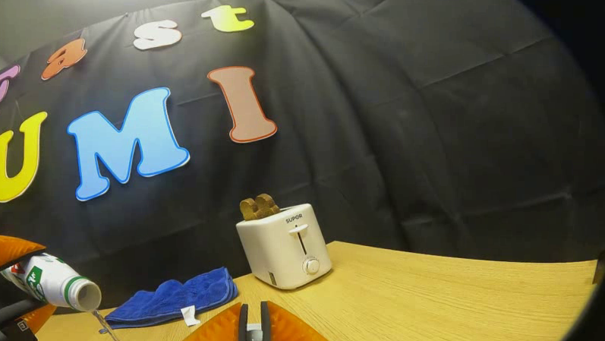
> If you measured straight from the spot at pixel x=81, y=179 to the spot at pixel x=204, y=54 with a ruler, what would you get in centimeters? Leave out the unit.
74.4
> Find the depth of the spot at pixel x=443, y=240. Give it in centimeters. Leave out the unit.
50.7
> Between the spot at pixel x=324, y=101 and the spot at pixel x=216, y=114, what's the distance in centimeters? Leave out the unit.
37.5
